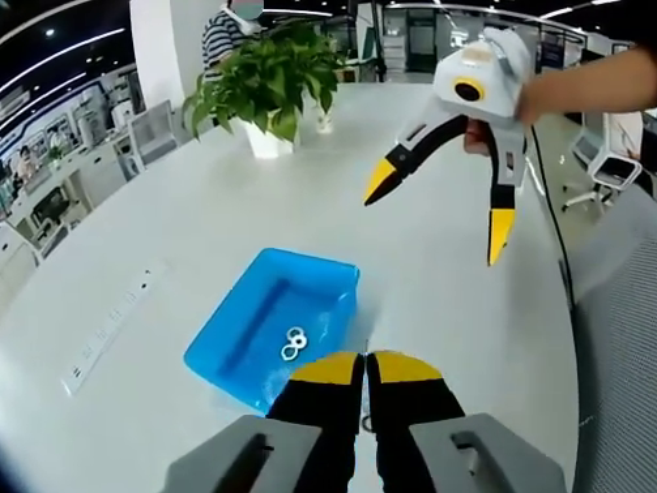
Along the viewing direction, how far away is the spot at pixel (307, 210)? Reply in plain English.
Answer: The scene depth at the spot at pixel (307, 210) is 47.1 centimetres.
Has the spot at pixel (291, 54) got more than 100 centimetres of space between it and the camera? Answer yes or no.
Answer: No
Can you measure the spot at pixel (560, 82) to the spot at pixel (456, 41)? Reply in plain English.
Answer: The estimated distance from the spot at pixel (456, 41) to the spot at pixel (560, 82) is 606.9 centimetres.
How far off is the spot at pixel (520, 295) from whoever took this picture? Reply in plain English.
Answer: The spot at pixel (520, 295) sits 27.0 centimetres from the camera.
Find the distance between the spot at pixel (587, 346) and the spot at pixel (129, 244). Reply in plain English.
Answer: Taking depth into account, the spot at pixel (587, 346) and the spot at pixel (129, 244) are 78.4 centimetres apart.
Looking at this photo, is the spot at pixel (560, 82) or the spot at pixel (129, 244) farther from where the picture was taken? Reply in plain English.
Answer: Of the spot at pixel (560, 82) and the spot at pixel (129, 244), the one sitting further away is the spot at pixel (129, 244).
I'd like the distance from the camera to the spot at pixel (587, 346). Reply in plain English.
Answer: The distance between the lens and the spot at pixel (587, 346) is 20.3 centimetres.
